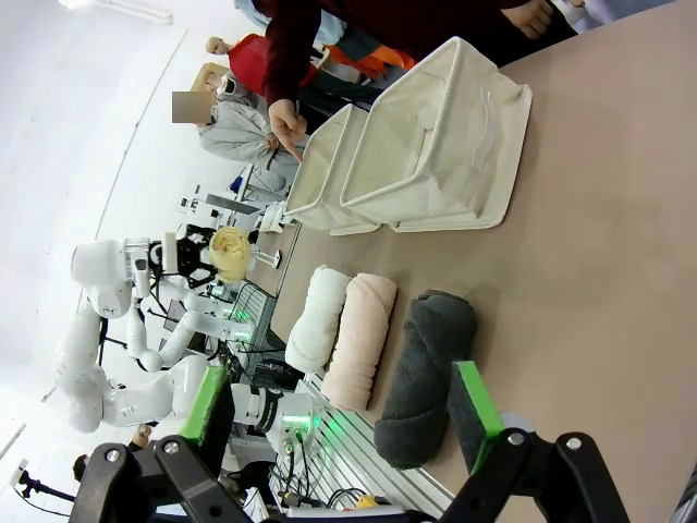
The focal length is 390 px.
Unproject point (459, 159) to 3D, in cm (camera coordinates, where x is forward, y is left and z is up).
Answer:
(43.2, -12.6, 12.5)

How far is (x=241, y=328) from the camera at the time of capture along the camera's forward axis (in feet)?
7.199

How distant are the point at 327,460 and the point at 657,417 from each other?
0.862m

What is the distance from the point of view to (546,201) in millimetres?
408

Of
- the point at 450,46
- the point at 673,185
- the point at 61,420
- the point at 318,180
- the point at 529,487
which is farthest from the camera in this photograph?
the point at 61,420

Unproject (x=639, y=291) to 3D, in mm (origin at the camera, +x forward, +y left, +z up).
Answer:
(274, -248, -19)

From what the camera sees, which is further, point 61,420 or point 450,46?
point 61,420

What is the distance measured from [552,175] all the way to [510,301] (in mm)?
153

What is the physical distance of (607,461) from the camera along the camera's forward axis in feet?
0.813

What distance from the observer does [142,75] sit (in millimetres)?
3951

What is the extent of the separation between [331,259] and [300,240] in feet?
1.180

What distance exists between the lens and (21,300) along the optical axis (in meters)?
3.621

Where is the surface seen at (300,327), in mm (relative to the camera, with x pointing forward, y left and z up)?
(777, 98, -116)

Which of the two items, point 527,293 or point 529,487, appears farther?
point 527,293

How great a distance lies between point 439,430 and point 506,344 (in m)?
0.125

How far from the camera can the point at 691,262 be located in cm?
23.3

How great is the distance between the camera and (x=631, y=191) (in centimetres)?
30.5

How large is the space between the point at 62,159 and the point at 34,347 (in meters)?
2.309

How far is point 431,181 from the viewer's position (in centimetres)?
42.5

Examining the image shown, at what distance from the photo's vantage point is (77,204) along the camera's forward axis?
3836 millimetres

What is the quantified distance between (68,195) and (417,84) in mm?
4702

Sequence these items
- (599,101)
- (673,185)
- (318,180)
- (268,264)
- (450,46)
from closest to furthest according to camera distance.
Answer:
(673,185), (599,101), (450,46), (318,180), (268,264)

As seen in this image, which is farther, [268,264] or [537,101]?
[268,264]
